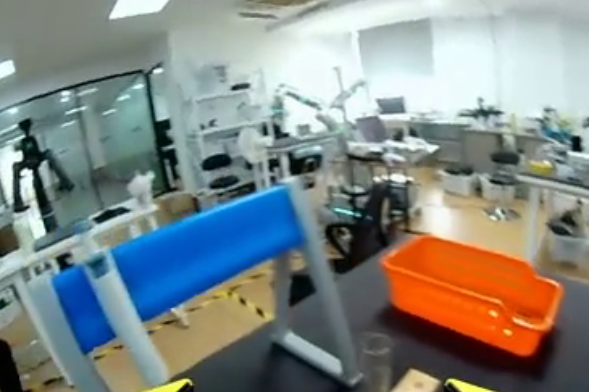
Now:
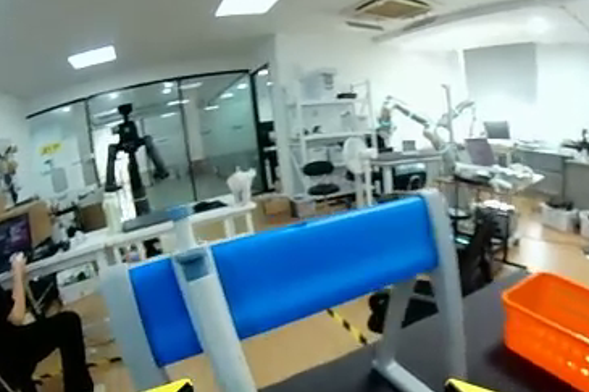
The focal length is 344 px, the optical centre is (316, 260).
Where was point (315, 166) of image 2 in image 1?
[213, 160]
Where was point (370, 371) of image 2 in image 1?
[270, 344]
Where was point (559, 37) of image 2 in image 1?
[454, 13]
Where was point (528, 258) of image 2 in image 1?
[431, 225]
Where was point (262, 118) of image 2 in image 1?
[158, 117]
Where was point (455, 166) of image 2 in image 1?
[348, 146]
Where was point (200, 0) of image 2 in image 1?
[96, 5]
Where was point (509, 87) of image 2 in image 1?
[405, 63]
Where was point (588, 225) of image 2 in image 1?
[489, 187]
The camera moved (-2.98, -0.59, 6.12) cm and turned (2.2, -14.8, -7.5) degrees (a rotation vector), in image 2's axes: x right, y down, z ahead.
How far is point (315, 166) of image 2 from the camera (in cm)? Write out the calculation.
In image 1: (213, 160)
Lens distortion: too large to triangulate
Depth ≈ 327.9 cm
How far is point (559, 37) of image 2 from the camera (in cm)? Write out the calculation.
In image 1: (454, 13)
Lens distortion: too large to triangulate
Depth ≈ 312.9 cm
